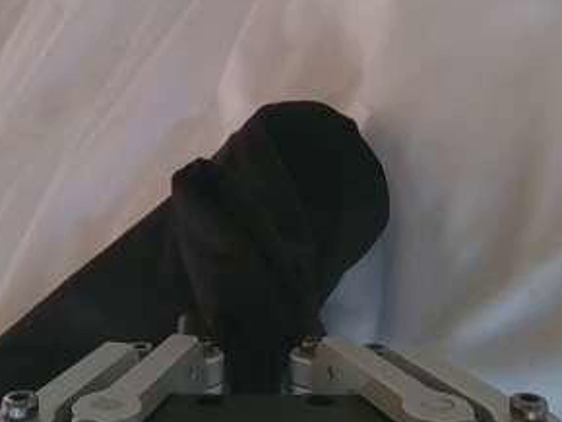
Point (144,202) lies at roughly 352 millimetres from the camera.
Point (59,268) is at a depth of 363 millimetres.
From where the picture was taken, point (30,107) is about 513 millimetres away.
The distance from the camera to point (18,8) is 734 millimetres.
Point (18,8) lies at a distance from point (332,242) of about 614 millimetres.
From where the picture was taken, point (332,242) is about 232 millimetres away.
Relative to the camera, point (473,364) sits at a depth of 202 millimetres.
